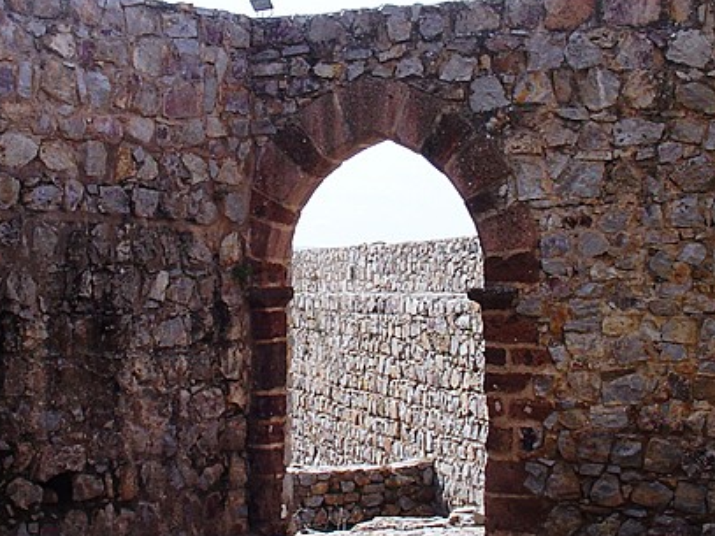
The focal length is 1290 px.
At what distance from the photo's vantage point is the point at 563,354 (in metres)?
7.70

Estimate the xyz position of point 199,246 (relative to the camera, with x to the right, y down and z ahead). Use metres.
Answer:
(-1.00, -0.13, 8.08)

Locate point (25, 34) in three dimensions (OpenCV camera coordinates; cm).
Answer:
(-192, -135, 729)

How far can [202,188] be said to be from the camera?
8104 millimetres

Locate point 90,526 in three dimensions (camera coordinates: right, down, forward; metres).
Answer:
(-1.55, 1.50, 7.47)

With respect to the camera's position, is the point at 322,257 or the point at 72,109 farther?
the point at 322,257

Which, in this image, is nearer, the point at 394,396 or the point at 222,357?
the point at 222,357

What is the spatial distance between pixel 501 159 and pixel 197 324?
2.13 meters

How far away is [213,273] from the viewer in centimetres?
814

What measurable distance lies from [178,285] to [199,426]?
884 mm

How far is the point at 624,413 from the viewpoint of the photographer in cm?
764

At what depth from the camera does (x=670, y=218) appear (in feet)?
25.0

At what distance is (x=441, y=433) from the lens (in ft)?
43.9

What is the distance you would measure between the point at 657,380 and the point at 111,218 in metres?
3.33

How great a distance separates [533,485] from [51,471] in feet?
9.18

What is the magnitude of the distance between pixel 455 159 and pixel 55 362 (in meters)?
2.69

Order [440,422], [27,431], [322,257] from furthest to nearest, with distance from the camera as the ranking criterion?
[322,257] → [440,422] → [27,431]

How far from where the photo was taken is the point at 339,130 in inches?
320

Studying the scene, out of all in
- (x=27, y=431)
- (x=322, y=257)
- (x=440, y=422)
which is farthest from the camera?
(x=322, y=257)

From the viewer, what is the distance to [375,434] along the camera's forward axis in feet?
49.1

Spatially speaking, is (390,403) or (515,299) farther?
(390,403)

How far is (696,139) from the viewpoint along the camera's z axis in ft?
24.9

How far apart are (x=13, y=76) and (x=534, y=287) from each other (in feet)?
10.8
